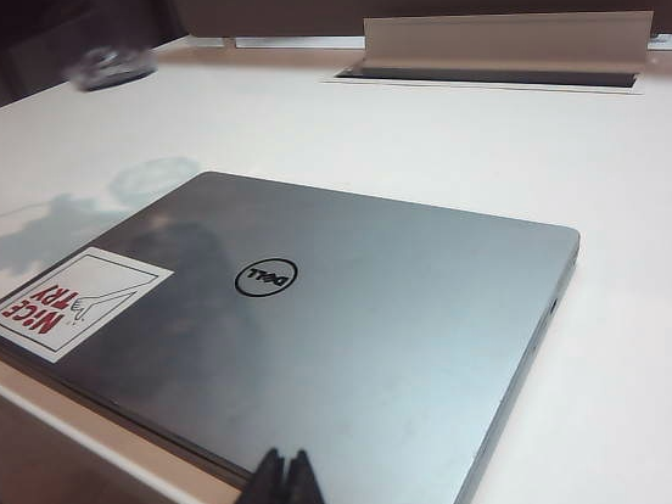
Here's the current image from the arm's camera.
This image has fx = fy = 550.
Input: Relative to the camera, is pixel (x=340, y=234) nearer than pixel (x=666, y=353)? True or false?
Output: False.
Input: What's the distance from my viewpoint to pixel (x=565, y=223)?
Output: It's about 38.8 cm away.
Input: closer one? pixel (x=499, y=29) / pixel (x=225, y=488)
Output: Pixel (x=225, y=488) sits closer.
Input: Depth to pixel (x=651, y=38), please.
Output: Depth: 67.7 cm.
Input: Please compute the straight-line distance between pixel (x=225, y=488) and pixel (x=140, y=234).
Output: That's roughly 23.5 cm.
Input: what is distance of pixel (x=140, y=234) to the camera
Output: Roughly 42.0 cm.
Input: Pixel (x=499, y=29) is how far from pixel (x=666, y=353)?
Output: About 53.9 cm.
